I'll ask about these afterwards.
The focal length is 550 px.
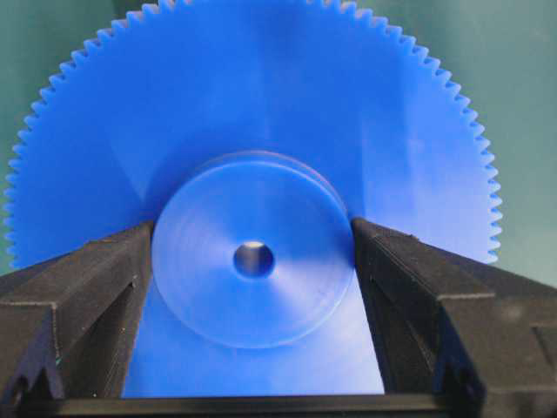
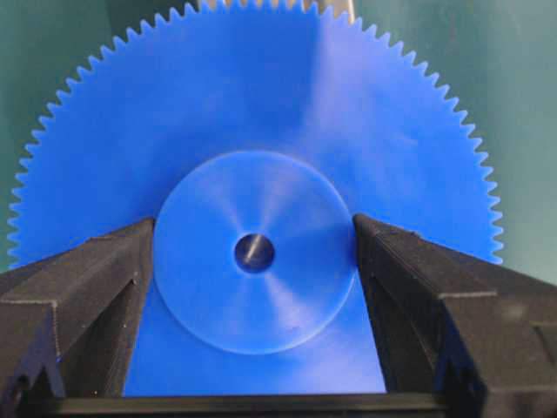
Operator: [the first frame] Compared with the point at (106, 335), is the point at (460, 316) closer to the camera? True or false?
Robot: True
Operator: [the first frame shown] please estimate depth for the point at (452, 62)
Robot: 285 mm
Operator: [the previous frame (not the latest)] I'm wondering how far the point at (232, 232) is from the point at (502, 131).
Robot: 204 mm
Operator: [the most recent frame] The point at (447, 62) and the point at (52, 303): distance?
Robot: 209 mm
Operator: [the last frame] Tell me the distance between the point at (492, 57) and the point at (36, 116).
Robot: 214 mm
